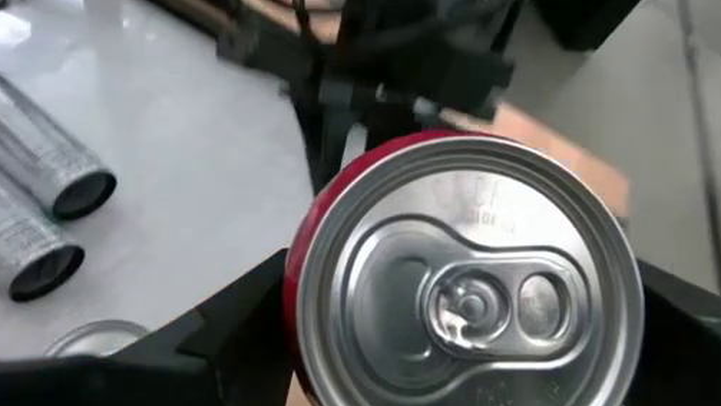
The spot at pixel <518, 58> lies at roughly 91 inches from the camera.
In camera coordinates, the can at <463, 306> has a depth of 3 inches.
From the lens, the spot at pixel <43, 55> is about 19 inches away.
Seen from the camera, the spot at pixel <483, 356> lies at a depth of 3 inches.
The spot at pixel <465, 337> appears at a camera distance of 3 inches.
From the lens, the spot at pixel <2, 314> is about 14 inches away.
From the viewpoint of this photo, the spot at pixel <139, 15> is 22 inches away.
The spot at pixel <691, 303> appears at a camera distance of 3 inches.
